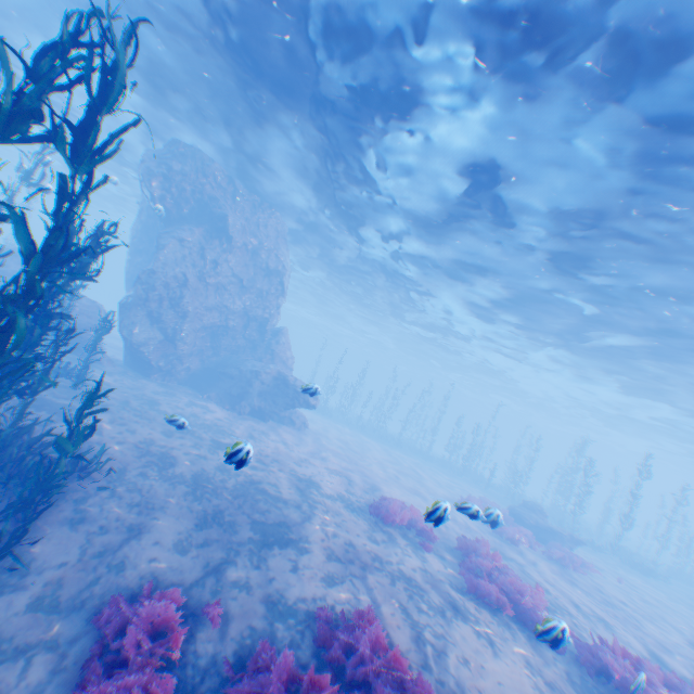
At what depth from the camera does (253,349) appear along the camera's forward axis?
75.8 feet

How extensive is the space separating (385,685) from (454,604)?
4187 millimetres

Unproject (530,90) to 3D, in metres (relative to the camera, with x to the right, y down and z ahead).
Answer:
(4.78, -6.67, 9.02)

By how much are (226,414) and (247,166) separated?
13554mm

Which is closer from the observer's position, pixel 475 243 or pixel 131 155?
pixel 475 243

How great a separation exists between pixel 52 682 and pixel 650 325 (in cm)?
2408

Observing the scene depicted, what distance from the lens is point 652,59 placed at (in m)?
7.38

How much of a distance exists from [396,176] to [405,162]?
3.54ft

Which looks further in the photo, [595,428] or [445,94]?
[595,428]

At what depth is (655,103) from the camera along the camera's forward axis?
8.14 m

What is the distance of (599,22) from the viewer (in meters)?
7.16

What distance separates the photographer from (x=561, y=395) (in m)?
41.1

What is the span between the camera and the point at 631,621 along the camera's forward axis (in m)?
12.8

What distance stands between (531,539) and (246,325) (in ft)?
67.9

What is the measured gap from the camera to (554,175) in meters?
11.3

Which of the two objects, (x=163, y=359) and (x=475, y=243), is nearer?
(x=475, y=243)

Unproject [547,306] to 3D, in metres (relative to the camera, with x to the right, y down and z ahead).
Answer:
(11.79, -2.40, 20.45)

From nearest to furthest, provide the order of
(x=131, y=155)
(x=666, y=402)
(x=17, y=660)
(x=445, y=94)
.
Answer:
(x=17, y=660), (x=445, y=94), (x=131, y=155), (x=666, y=402)

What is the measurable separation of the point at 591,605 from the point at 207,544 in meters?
14.0

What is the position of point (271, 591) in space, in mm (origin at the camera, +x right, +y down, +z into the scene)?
(-1472, 4776, 6777)

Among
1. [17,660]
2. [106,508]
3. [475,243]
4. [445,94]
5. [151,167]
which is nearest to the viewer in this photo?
[17,660]

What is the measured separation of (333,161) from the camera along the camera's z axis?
50.8 feet

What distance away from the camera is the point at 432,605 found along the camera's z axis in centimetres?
792
